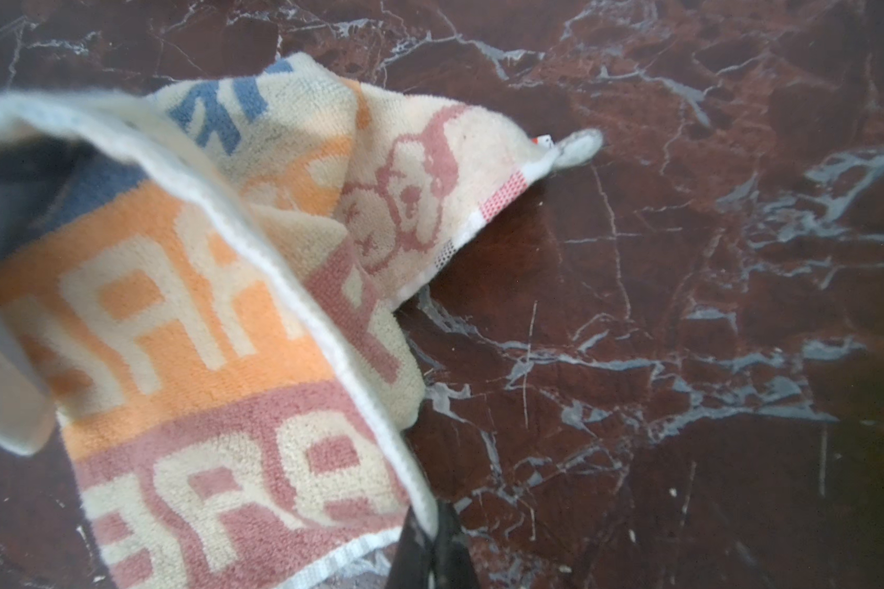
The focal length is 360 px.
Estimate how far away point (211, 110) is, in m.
0.126
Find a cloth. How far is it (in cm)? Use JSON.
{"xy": [196, 291], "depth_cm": 9.9}
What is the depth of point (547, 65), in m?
0.169
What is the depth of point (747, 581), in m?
0.106
